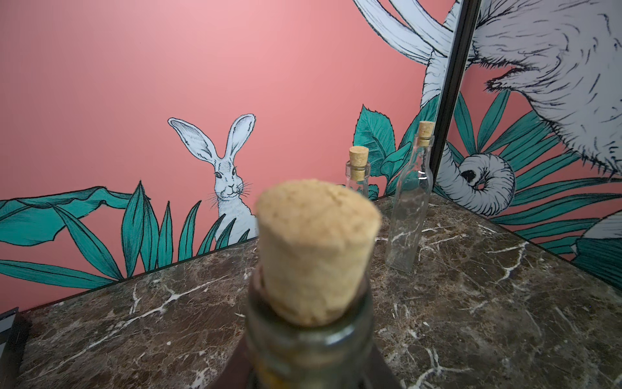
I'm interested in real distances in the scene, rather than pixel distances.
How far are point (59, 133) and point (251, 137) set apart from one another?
0.313m

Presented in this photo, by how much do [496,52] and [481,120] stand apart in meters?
0.156

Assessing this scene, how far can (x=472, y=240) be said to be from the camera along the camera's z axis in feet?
1.682

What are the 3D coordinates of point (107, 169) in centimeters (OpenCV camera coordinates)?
(-36.5, -3.3, 40.1)

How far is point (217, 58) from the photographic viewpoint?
410 mm

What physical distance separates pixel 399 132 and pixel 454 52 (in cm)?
24.8

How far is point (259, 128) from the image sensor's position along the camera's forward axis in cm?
48.9

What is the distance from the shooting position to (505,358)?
31.1 centimetres

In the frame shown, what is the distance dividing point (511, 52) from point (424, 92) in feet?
0.634

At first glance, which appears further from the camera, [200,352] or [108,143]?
[108,143]

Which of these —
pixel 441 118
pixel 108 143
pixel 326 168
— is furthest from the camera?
pixel 441 118

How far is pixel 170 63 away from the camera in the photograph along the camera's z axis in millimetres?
384

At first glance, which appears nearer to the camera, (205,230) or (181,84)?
(181,84)

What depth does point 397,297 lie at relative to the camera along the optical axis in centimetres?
39.7

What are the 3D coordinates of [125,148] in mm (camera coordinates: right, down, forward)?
(-331, -69, 401)

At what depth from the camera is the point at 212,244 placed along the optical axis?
0.545 metres

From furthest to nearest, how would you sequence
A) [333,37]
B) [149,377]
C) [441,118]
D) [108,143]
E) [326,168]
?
[441,118], [326,168], [333,37], [108,143], [149,377]

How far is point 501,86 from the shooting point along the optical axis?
21.74 inches

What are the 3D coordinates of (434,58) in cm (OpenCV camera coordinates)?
(36.7, -34.6, 61.7)

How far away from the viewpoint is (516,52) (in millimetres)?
514

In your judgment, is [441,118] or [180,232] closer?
[180,232]

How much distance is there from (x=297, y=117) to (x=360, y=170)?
0.303 m

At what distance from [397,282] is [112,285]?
57.3 cm
